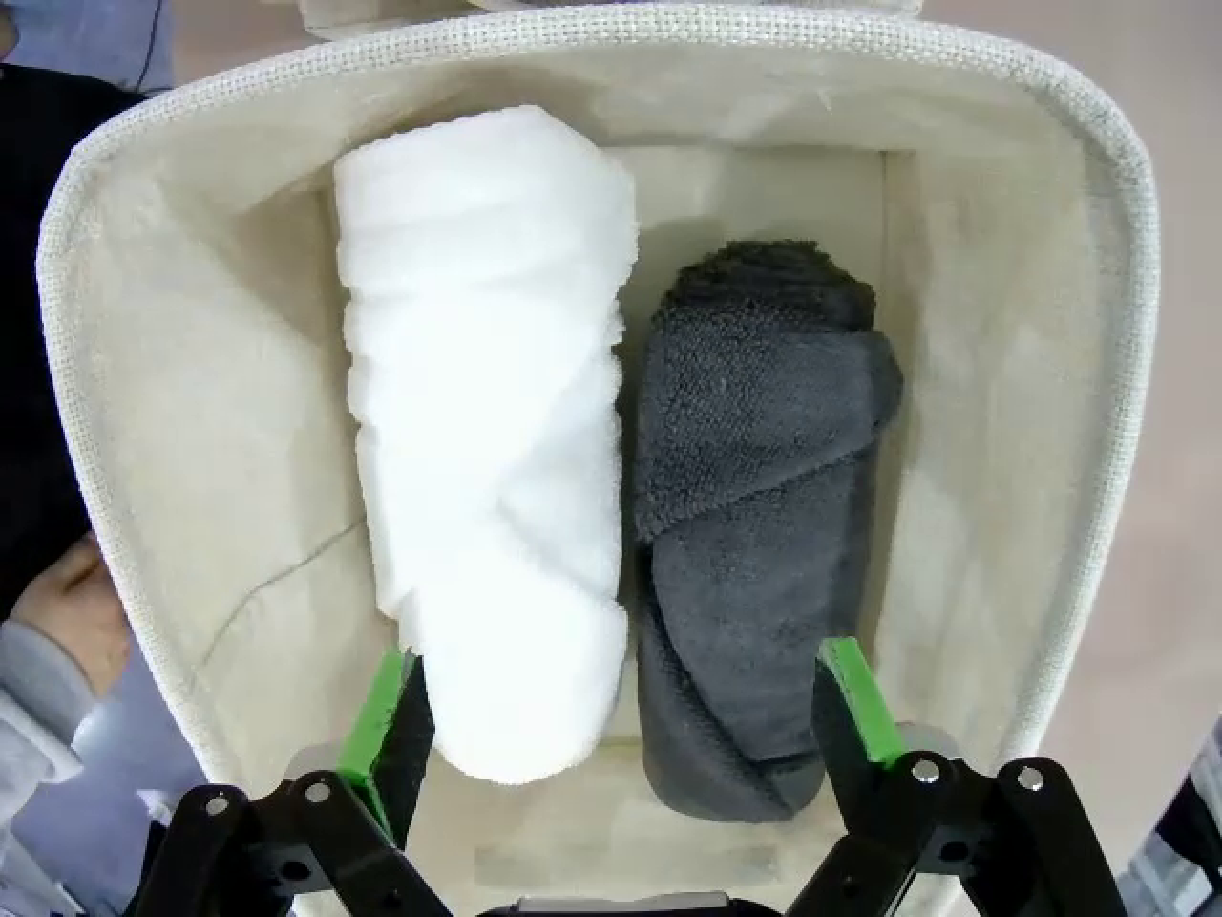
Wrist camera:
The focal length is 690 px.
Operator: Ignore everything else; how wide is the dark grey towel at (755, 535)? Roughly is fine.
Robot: 8 cm
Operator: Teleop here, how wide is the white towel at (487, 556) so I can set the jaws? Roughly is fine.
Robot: 8 cm
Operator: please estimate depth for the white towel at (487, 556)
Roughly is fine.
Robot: 19 cm
